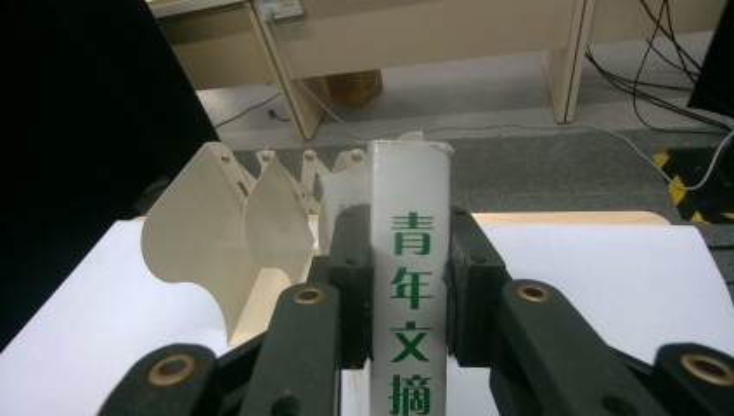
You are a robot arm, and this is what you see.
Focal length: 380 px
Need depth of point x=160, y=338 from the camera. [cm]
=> 43.6 centimetres
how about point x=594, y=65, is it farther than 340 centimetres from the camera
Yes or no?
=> no
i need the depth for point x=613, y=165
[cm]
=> 135.0 centimetres
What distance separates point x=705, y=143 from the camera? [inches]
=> 52.5 inches
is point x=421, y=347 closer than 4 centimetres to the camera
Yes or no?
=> no
